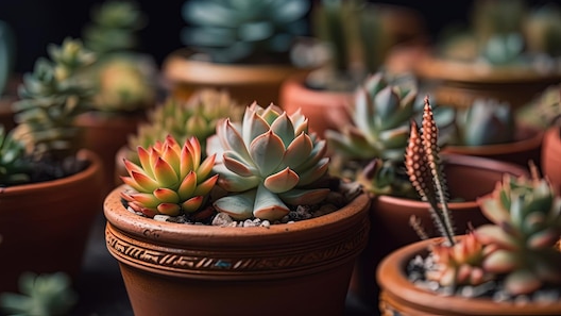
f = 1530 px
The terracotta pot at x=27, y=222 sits 77.8 cm from the camera.
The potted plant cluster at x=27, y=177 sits 79.1 cm from the camera.
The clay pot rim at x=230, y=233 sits 67.7 cm from the camera.
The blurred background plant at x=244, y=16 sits 98.0 cm from the camera.
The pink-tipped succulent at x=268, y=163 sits 70.6 cm from the camera.
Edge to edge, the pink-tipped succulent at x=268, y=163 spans 5.2 cm.
